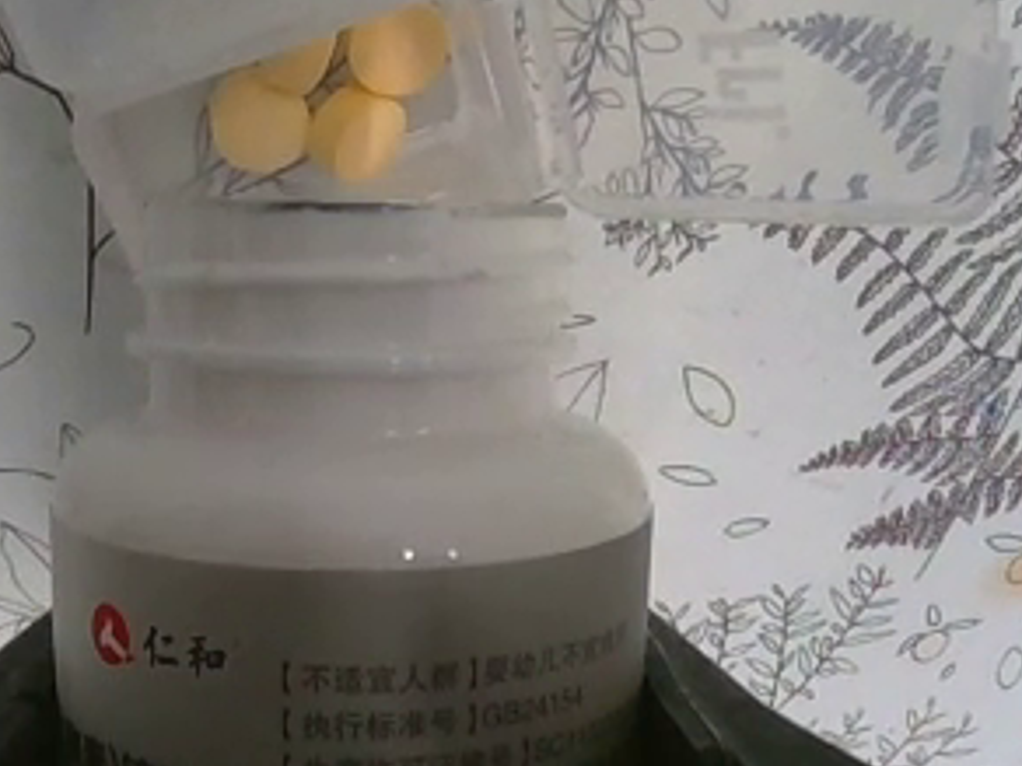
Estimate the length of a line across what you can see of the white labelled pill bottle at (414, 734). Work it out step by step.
True size ≈ 4.4 cm
Edges: (66, 730), (626, 738)
Size in pixels = √((626 − 66)² + (738 − 730)²) = 560 px
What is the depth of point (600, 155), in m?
0.155
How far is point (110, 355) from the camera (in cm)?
16.1
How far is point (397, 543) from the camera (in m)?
0.094
